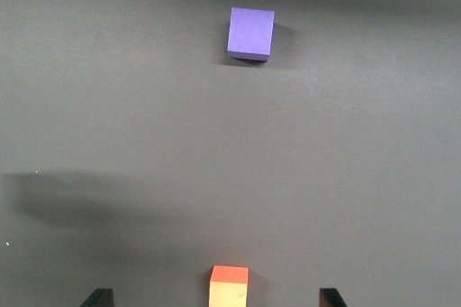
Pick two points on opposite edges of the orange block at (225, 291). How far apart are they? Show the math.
Real size ≈ 6.1 cm
Edges: (209, 291), (247, 293)
Size in the image = √((247 - 209)² + (293 - 291)²) = 38 px
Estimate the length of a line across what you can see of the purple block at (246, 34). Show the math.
Real size ≈ 6.2 cm
Edges: (229, 32), (272, 37)
Size in the image = √((272 - 229)² + (37 - 32)²) = 43 px
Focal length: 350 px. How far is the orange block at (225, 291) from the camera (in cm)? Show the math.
Distance from the camera = focal length × real size / size in the image = 350 × 6.1 / 38 = 56.2 cm
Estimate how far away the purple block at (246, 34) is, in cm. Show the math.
Distance from the camera = focal length × real size / size in the image = 350 × 6.2 / 43 = 50.5 cm
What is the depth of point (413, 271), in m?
0.60
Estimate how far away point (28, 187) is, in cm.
61.5
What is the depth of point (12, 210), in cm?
62.4
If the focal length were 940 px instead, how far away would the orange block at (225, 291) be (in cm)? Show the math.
Distance from the camera = focal length × real size / size in the image = 940 × 6.1 / 38 = 150.9 cm
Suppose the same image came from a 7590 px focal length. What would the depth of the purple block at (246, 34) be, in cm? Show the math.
Distance from the camera = focal length × real size / size in the image = 7590 × 6.2 / 43 = 1094.4 cm
